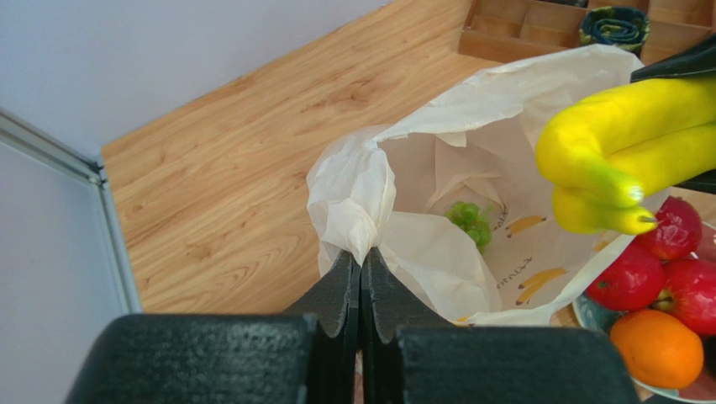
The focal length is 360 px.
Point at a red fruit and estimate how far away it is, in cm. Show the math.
Pixel: (625, 289)
Endpoints: (608, 307), (656, 257)
Size in the image = sqrt((656 - 608)^2 + (307 - 257)^2) = 69 px
True size: about 7.4 cm
Distance = focal length * true size / size in the image = 360 * 7.4 / 69 = 38.6 cm
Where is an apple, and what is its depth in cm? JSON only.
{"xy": [687, 296], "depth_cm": 37.1}
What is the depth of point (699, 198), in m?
0.477
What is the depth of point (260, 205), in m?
0.549
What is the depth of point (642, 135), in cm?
20.6
